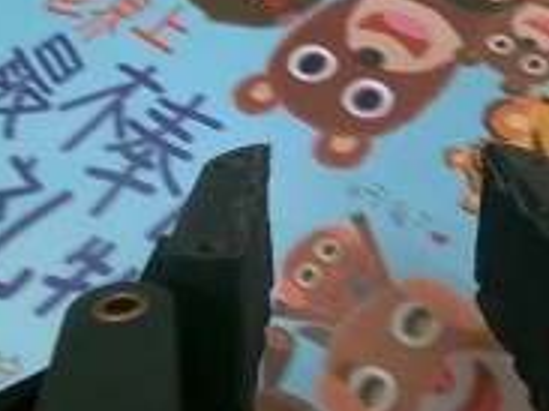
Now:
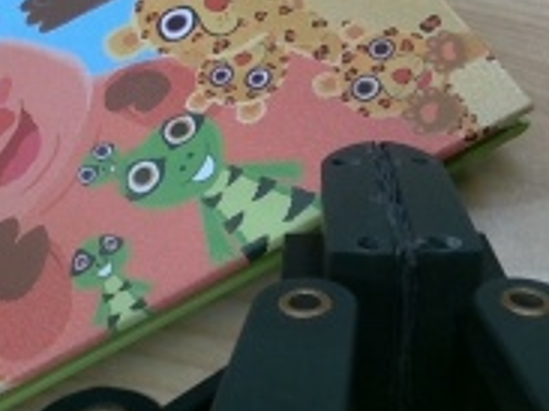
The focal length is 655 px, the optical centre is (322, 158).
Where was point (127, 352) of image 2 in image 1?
out of view
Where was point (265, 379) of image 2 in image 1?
on the gripper
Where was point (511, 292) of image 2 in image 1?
on the gripper
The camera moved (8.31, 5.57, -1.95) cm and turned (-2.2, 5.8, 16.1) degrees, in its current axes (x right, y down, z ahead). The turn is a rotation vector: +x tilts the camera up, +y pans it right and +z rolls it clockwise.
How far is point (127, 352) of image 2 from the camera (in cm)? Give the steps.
In image 1: out of view, so can't triangulate
Depth ≈ 10.3 cm
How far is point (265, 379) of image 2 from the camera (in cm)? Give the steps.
In image 1: it moves with the camera, so can't triangulate
Depth ≈ 5.8 cm
